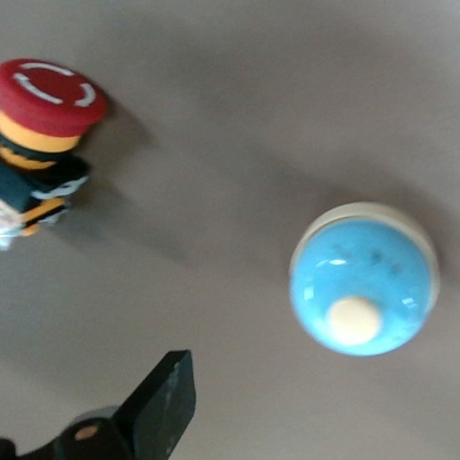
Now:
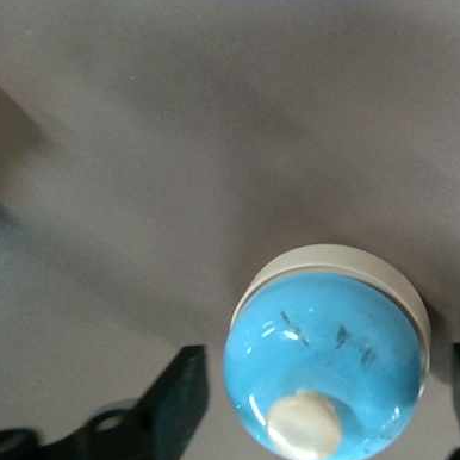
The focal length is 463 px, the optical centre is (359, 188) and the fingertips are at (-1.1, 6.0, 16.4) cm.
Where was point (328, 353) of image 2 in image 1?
[368, 269]
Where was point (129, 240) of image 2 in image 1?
[213, 209]
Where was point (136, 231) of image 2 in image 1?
[218, 203]
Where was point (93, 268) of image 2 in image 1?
[186, 232]
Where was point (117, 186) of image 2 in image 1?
[204, 169]
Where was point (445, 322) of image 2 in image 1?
[445, 253]
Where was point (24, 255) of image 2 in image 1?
[135, 226]
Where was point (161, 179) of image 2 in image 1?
[236, 163]
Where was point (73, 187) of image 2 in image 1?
[172, 172]
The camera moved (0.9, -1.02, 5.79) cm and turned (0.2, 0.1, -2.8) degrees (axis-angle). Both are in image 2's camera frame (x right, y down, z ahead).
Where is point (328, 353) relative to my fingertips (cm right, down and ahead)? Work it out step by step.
Same point in image 1: (368, 269)
Lens distortion: small
With the camera's turn undone = (368, 269) rotated by (-0.2, -0.1, 2.8) degrees = (363, 271)
Shift in y = 271 − 353 = -82 px
Pixels from centre = 271 − 188 = 83 px
Depth = (focal length × move down − pixels from centre × move ahead) / shift = (463 × (-1.02) − 83 × 5.79) / (-82) = (-472.26 − 480.57) / (-82) = -952.83 / (-82) = 11.6 cm
Right of the camera = (x − centre x) × depth / focal length = (328 − 359) × 11.6 / 463 = -0.8 cm
Down from the camera = (y − centre y) × depth / focal length = (353 − 188) × 11.6 / 463 = 4.1 cm
Offset = (right, down, depth) − fingertips = (-0.8, 4.1, 11.6) − (-1.1, 6.0, 16.4) = (0.3, -1.9, -4.8) cm
Would closing now pinch that exact spot? no
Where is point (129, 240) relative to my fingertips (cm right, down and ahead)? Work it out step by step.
Same point in image 1: (213, 209)
Lens distortion: small
With the camera's turn undone = (213, 209) rotated by (-0.2, -0.1, 2.8) degrees = (211, 203)
Shift in x = 211 − 129 = 82 px
Pixels from centre = 211 − 359 = -148 px
Depth = (focal length × move right − pixels from centre × move ahead) / shift = (463 × 0.9 − (-148) × 5.79) / 82 = (416.7 − (-856.92)) / 82 = 1273.62 / 82 = 15.5 cm
Right of the camera = (x − centre x) × depth / focal length = (129 − 359) × 15.5 / 463 = -7.7 cm
Down from the camera = (y − centre y) × depth / focal length = (240 − 188) × 15.5 / 463 = 1.7 cm
Offset = (right, down, depth) − fingertips = (-7.7, 1.7, 15.5) − (-1.1, 6.0, 16.4) = (-6.6, -4.3, -0.9) cm
Would closing now pinch that exact spot? no
